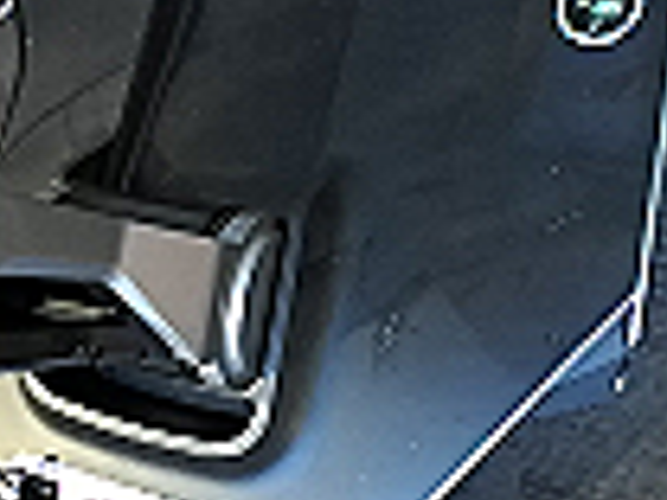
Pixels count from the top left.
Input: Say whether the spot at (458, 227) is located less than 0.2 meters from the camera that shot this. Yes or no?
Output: No.
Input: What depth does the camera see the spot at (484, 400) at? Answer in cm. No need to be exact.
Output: Looks like 38 centimeters.
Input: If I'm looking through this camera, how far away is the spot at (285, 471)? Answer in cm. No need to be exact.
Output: Its depth is about 39 centimeters.
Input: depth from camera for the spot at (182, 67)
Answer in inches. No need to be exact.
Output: I'd say 21 inches.
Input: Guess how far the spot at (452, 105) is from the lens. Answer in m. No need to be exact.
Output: Somewhere near 0.42 meters.
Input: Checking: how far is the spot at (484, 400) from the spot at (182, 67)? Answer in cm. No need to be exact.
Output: About 39 centimeters.
